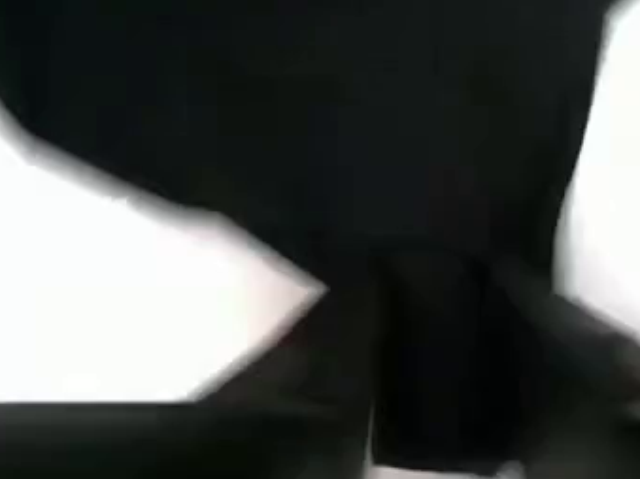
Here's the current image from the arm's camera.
how far to the black garment seen at [278, 16] from the fingertips
Tell me briefly. Distance is 2.7 in.
